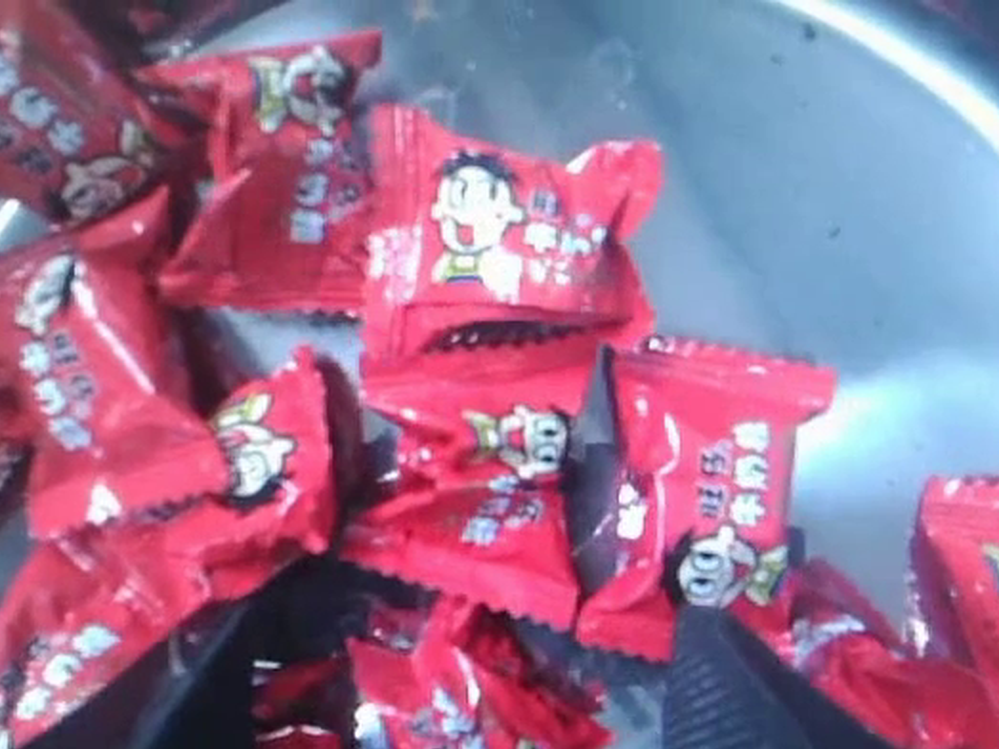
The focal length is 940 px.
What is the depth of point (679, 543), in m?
0.123
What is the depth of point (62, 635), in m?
0.116
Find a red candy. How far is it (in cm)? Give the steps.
Location: (709, 415)
Edges: (662, 658), (728, 348)
Size in pixels = √((728 − 662)² + (658 − 348)²) = 317 px
Actual size ≈ 4.2 cm
Distance = focal length × actual size / size in pixels = 940 × 4.2 / 317 = 12.5 cm
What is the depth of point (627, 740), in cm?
13.6
